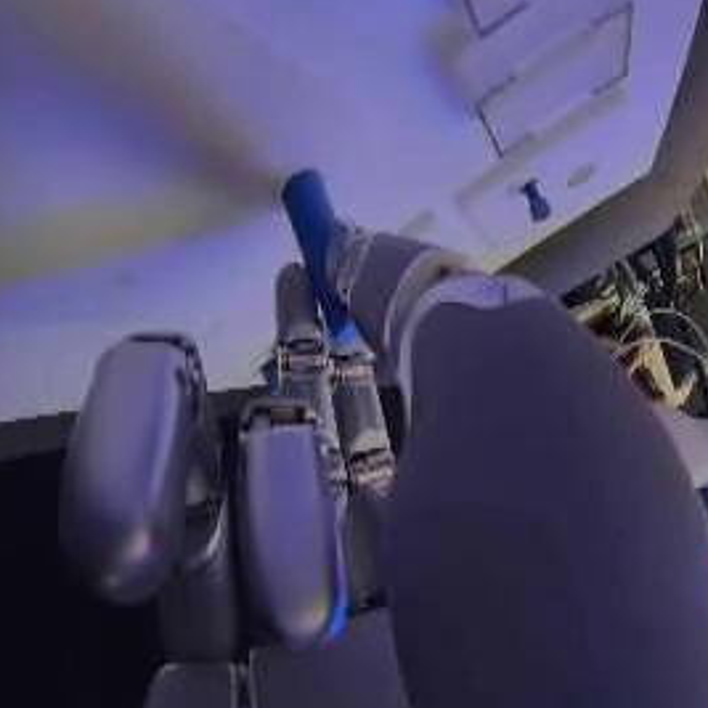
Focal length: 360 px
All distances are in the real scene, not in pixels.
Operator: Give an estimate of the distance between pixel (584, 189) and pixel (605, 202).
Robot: around 86 mm
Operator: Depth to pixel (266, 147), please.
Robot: around 124 mm
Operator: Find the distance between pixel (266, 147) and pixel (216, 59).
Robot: around 37 mm
